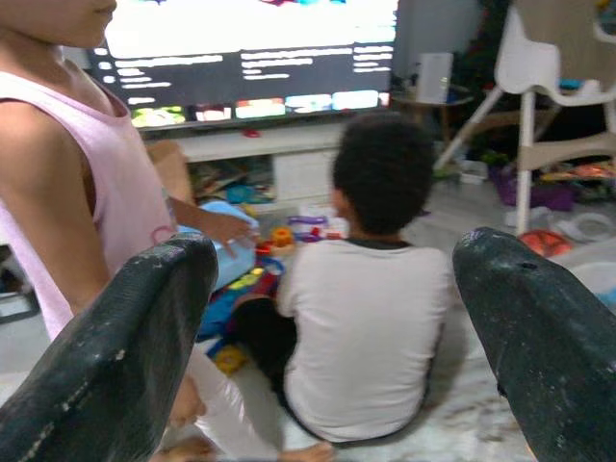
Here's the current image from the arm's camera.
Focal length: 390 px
What is the distance between the camera and the spot at pixel (526, 209)? Round it.
approximately 1.3 m
how far away is the spot at pixel (328, 53) from the spot at pixel (64, 136)
Round it.
approximately 1.3 m
The spot at pixel (56, 244): less than 0.8 m from camera?
yes
